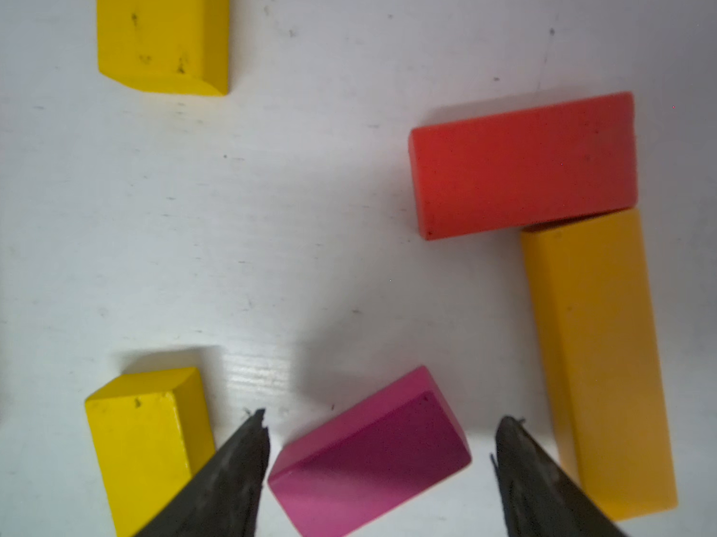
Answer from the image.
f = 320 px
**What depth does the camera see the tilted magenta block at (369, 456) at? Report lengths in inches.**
3.8 in

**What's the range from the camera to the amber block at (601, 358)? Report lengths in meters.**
0.095 m

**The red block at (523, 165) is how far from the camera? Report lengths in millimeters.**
89 mm

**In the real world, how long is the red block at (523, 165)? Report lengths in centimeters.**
6.2 cm

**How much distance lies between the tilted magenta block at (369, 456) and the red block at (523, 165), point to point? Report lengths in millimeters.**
90 mm

